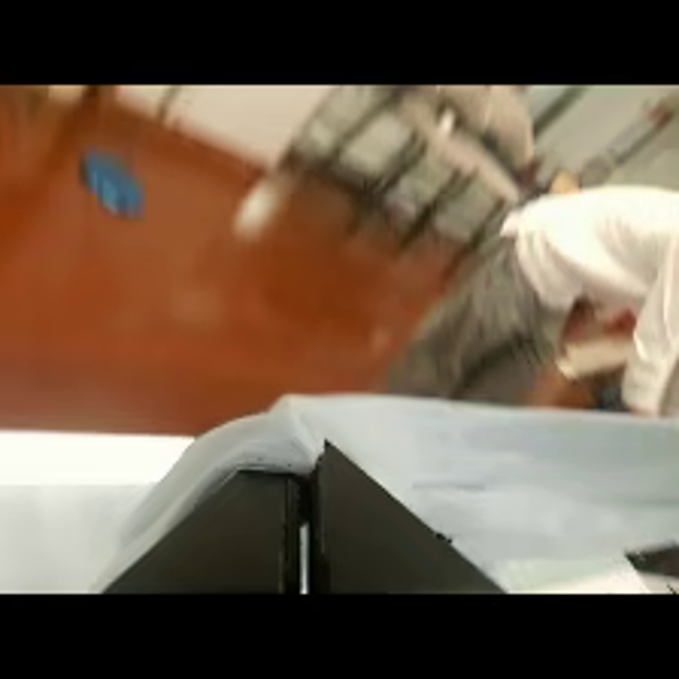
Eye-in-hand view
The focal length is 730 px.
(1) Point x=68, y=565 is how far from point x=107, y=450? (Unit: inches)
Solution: It's about 5.6 in.
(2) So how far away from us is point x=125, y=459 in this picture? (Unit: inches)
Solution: 31.2 in or so.
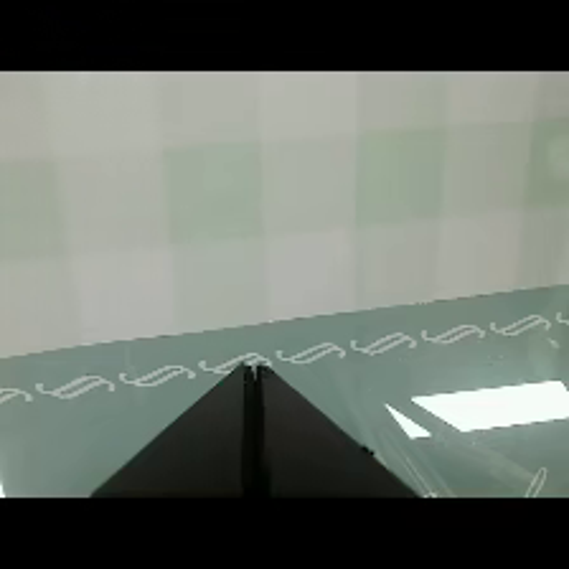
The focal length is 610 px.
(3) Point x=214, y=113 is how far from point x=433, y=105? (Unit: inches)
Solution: It's about 3.5 in.
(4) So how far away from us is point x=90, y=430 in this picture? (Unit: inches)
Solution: 10.6 in or so.
